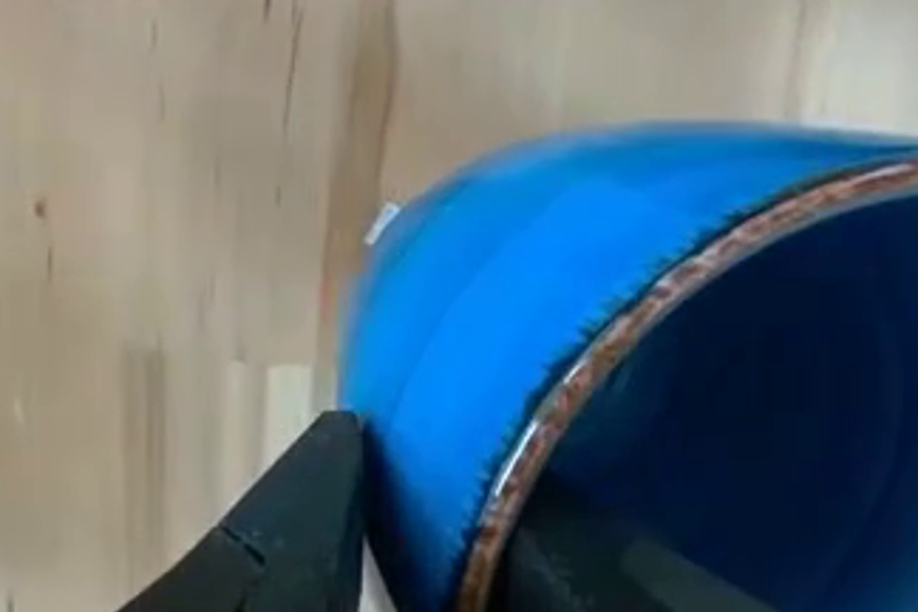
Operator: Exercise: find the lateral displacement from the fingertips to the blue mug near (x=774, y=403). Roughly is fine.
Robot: right by 6 cm
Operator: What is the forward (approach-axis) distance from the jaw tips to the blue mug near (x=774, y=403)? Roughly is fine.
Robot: 3 cm
